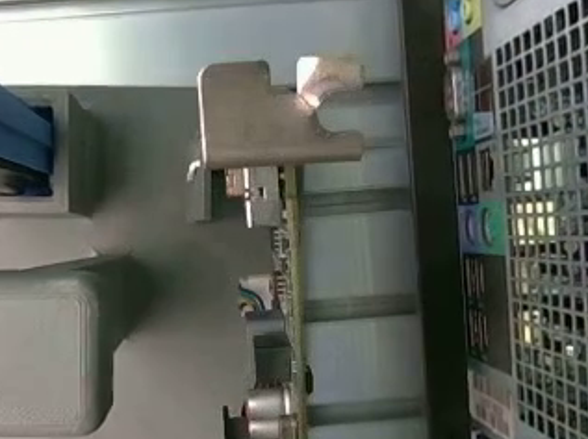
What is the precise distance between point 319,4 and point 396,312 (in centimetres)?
11.8

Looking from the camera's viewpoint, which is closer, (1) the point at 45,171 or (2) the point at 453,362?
(1) the point at 45,171

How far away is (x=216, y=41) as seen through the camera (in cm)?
27.3

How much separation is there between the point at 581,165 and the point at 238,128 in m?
0.09

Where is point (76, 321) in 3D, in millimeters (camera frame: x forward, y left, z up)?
(124, 38, -18)

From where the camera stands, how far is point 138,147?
0.26 meters

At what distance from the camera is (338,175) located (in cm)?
27.7

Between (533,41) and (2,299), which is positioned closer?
(2,299)

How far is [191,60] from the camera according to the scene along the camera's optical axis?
272 millimetres

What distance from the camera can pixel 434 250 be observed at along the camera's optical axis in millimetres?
263

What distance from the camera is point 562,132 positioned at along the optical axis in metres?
0.19

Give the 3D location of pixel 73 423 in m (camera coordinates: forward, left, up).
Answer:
(0.124, 0.039, -0.036)

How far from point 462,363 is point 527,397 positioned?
4.7 centimetres

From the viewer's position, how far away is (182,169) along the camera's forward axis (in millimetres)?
265

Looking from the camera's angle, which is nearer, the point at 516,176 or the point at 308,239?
the point at 516,176

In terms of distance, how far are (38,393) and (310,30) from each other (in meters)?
0.19

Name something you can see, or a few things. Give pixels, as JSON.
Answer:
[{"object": "gpu", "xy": [271, 278]}]

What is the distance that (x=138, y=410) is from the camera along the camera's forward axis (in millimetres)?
262
